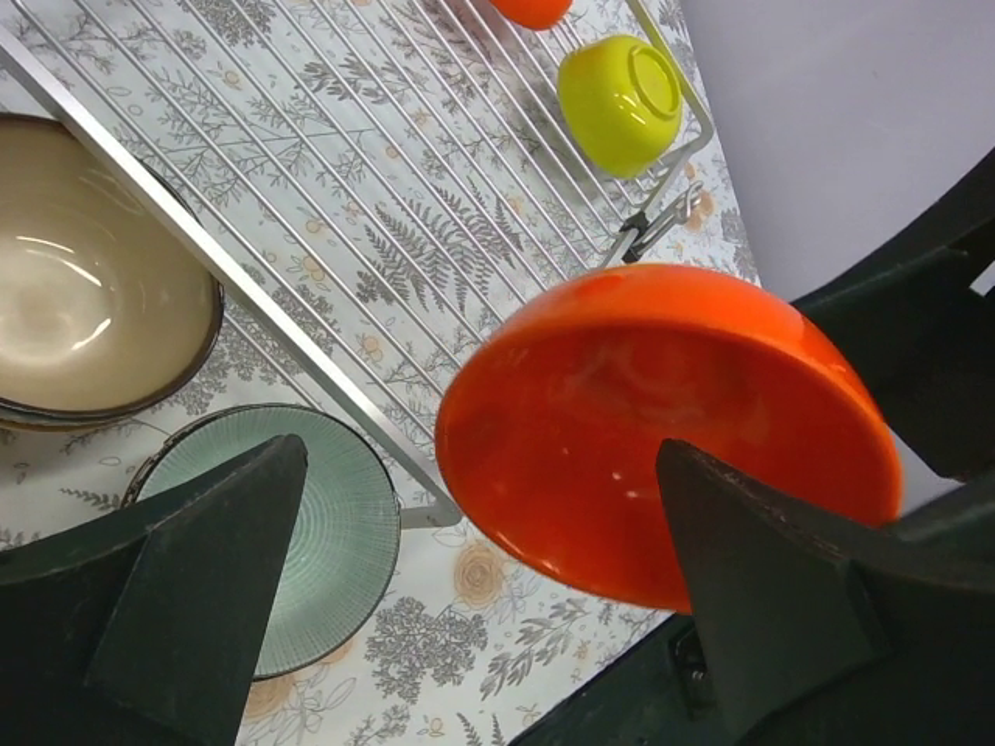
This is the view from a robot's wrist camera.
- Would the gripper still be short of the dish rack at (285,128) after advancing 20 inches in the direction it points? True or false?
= false
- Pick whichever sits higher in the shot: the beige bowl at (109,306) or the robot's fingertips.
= the beige bowl at (109,306)
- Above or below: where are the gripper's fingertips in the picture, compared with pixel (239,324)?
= below
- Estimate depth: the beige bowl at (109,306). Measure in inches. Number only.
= 10.2
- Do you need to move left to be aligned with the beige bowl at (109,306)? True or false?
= true
